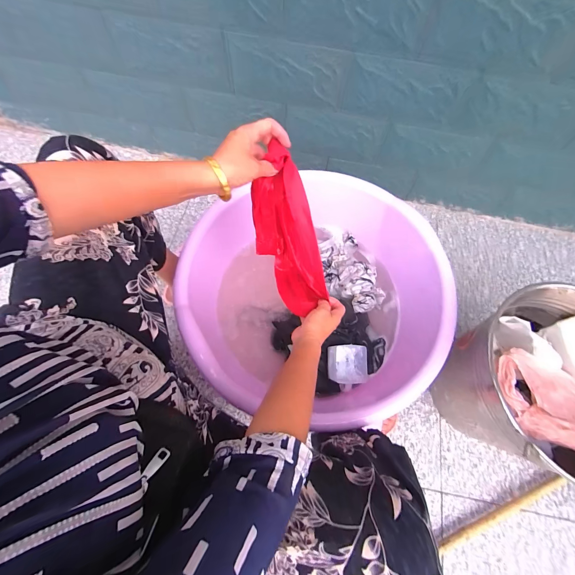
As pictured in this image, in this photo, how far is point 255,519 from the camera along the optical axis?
0.773 ft

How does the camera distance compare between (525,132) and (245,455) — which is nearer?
(245,455)

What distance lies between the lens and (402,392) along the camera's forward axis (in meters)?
0.509

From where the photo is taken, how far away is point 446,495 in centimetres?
62.7

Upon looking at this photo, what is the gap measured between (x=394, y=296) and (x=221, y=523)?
635mm

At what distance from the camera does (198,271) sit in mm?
739

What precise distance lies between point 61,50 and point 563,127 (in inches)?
47.13

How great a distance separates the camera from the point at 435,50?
0.564 meters

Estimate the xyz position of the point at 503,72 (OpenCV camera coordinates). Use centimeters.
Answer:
(43.6, -43.4, 57.3)

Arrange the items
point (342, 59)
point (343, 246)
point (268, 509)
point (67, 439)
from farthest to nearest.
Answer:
point (343, 246)
point (342, 59)
point (268, 509)
point (67, 439)

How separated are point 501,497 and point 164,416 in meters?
0.748

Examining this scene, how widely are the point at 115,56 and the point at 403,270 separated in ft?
2.946

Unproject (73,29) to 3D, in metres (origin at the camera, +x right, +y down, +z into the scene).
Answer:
(-0.495, -0.597, 0.657)

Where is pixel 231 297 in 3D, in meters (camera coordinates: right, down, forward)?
(-0.143, 0.027, 0.726)

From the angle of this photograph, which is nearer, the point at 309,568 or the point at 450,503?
the point at 309,568

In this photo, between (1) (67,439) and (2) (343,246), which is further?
(2) (343,246)

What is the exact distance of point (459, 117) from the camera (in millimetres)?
671

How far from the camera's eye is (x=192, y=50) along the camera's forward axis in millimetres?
660

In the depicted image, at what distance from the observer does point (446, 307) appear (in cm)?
59.6

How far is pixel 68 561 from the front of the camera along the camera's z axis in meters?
0.170

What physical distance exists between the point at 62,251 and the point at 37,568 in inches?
14.42

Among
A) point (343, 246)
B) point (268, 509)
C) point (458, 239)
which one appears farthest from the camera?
point (458, 239)

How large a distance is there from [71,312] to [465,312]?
2.924ft
